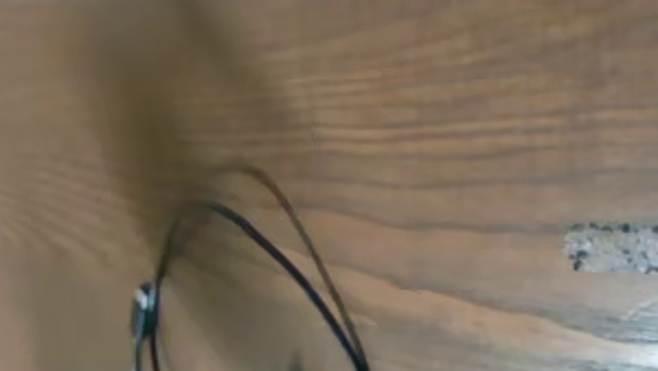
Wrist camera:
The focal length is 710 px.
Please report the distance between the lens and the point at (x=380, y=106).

approx. 29.8 centimeters

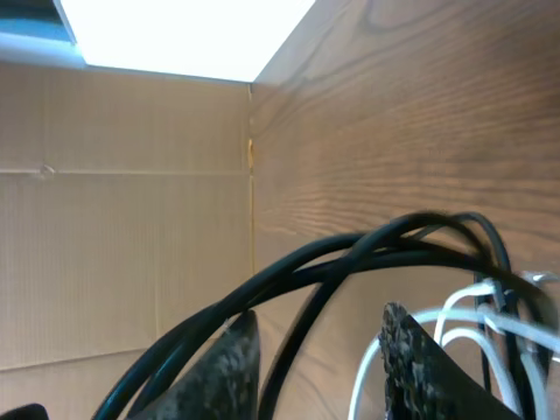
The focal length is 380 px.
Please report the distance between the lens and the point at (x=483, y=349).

approx. 25.3 centimeters

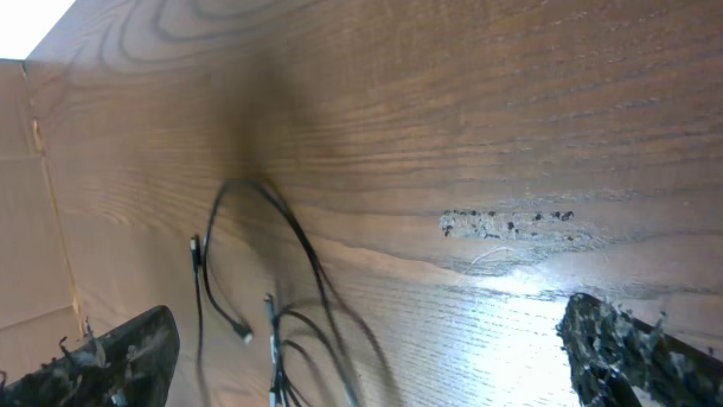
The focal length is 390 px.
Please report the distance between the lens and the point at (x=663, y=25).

approx. 15.4 centimeters

